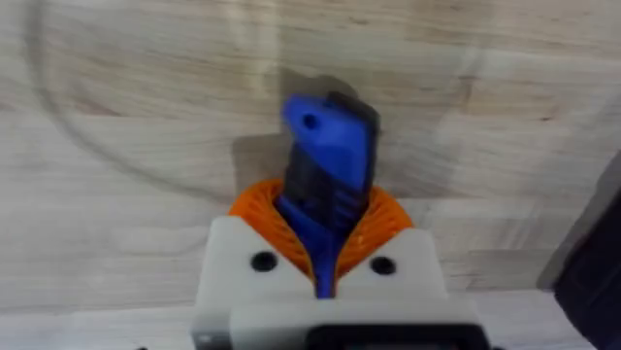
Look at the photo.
Operator: what depth is the blue handle near <328, 170> at
(Unit: m) Answer in JSON.
Robot: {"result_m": 0.164}
Operator: I need to know which is nearer the camera, the spot at <350, 208> or the spot at <514, 287>. Answer in JSON.
Robot: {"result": "spot at <350, 208>"}
Operator: How far does the spot at <148, 132> lie from the point of view of this shot, in m? Answer in JSON.
Robot: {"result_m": 0.172}
Operator: Roughly how far is the spot at <430, 221> from the blue handle near <328, 170> in the actual scene, in m? Answer in JSON.
Robot: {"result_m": 0.102}
Operator: What's nearer the camera in this picture, the spot at <121, 155> or the spot at <430, 221>? Answer in JSON.
Robot: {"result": "spot at <121, 155>"}
Operator: So how far away from us is the spot at <471, 122> in this picture, in m? Answer in JSON.
Robot: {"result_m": 0.196}
Operator: distance from the spot at <350, 208> to the spot at <121, 155>, in m? Answer in JSON.
Robot: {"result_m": 0.116}
